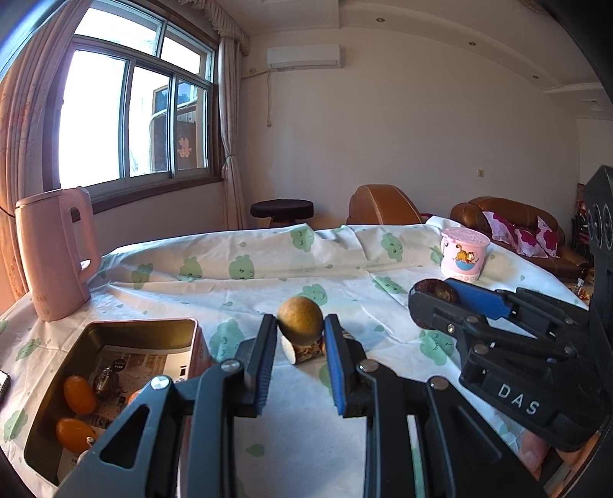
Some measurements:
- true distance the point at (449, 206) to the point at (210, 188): 2.54m
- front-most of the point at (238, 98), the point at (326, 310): the point at (326, 310)
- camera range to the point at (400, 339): 0.24m
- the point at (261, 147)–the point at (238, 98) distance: 0.63m
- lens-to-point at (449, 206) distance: 2.22m
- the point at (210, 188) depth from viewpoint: 1.98m
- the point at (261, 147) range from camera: 2.31m
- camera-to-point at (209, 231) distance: 2.04m
